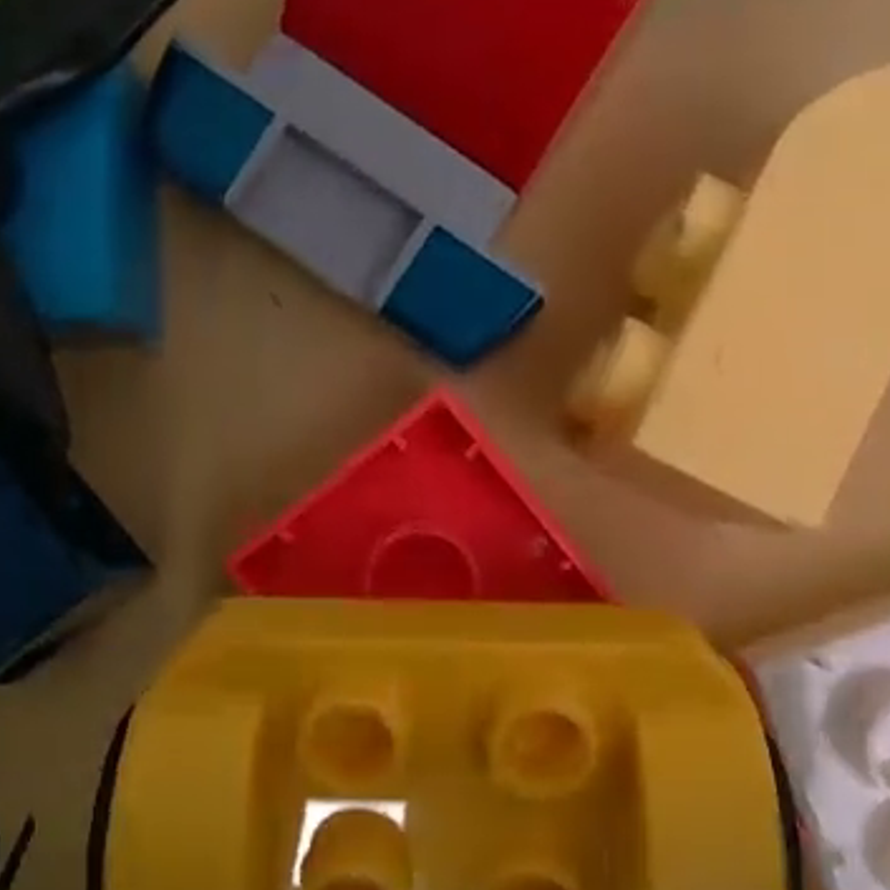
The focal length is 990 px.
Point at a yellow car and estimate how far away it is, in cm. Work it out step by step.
Position in the image: (437, 689)
Opposite edges: (109, 825), (782, 825)
Size in the image = 782 − 109 = 673 px
Physical size ≈ 5.6 cm
Depth = focal length × physical size ÷ size in the image = 990 × 5.6 ÷ 673 = 8.2 cm
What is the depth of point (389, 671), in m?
0.087
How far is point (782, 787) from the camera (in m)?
0.087
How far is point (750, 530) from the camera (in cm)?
12.5
